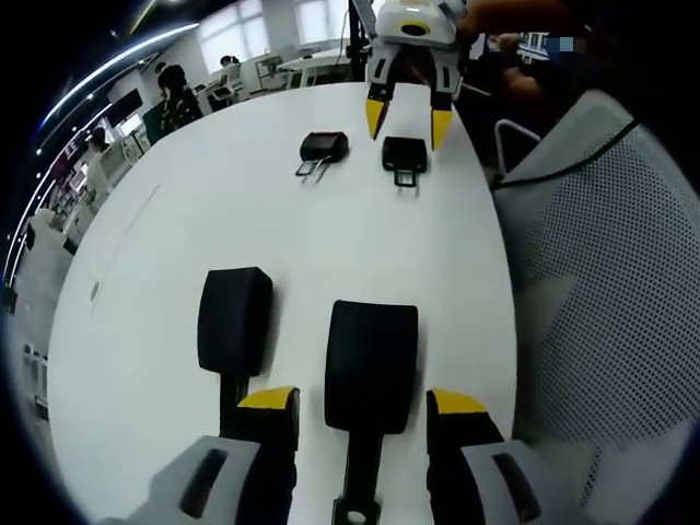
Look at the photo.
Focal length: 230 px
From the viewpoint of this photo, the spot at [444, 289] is 16.2 cm away.
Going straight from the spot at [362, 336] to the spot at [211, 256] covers 17.3 cm.
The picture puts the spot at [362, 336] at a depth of 11.9 cm.
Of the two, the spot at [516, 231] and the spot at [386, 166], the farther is the spot at [386, 166].
